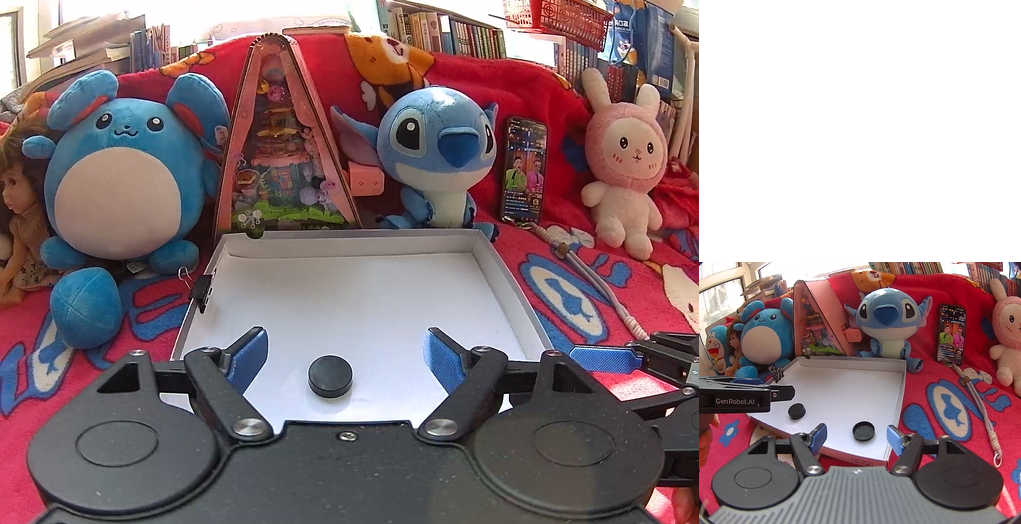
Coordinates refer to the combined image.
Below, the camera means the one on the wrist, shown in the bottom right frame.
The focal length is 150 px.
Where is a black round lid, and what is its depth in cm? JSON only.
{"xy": [863, 430], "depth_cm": 22.2}
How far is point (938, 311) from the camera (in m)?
0.317
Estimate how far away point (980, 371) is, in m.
0.289
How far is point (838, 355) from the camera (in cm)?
37.7
